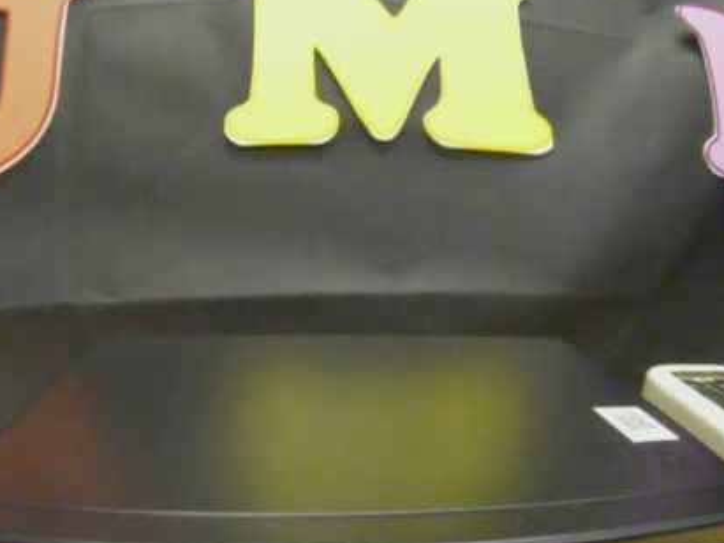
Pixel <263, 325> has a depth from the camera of 21.3 inches.
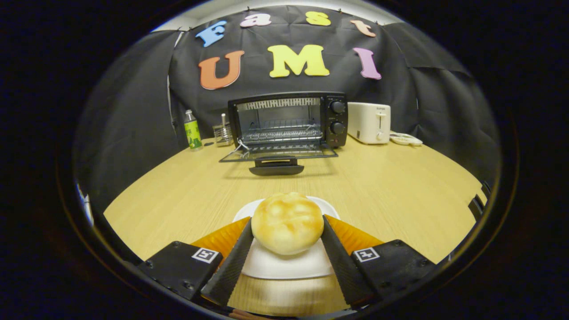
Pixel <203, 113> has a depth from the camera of 27.8 inches.
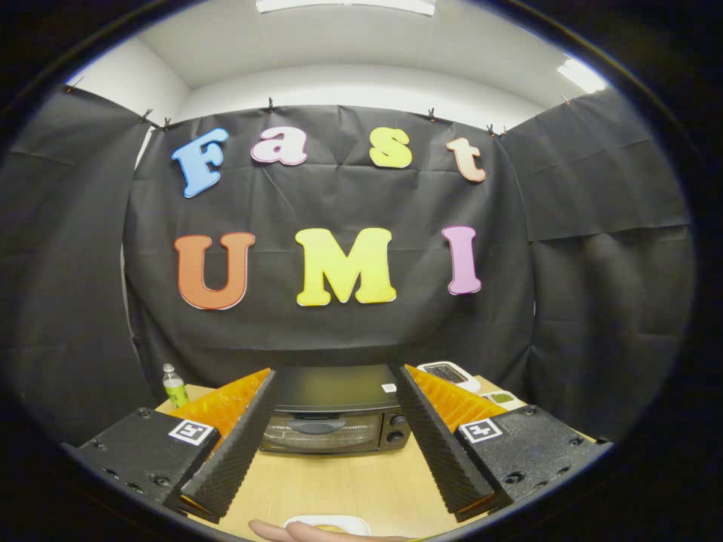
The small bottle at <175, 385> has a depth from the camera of 16.8 inches.
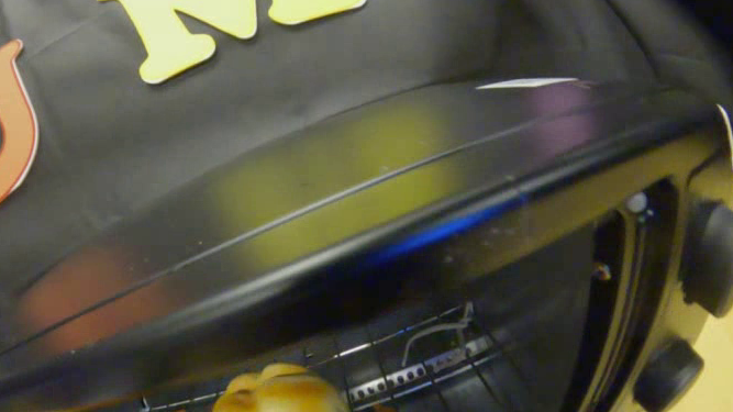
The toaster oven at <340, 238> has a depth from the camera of 2.0 inches.
